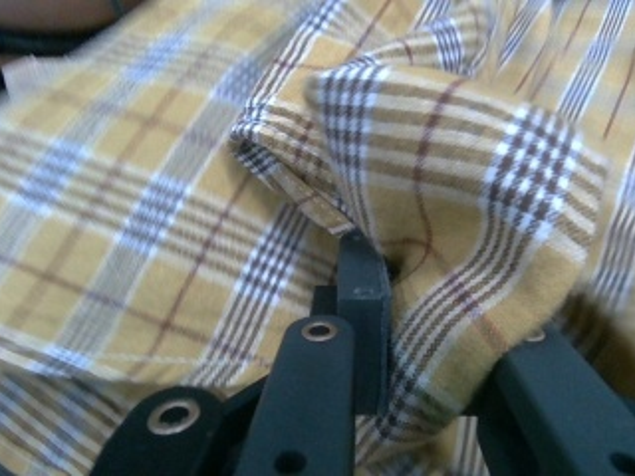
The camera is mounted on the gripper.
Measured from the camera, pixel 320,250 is 12.0 cm away.
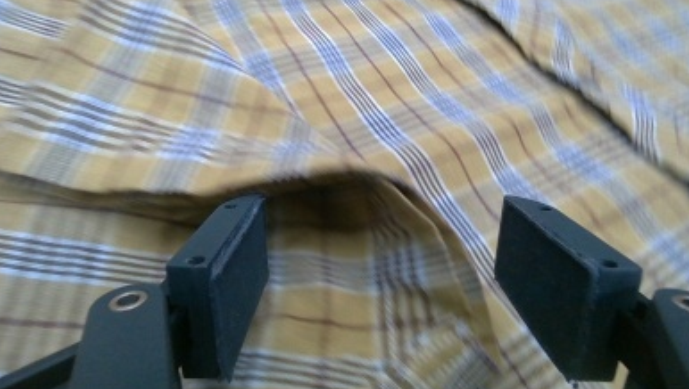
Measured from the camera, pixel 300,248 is 11.6 cm away.
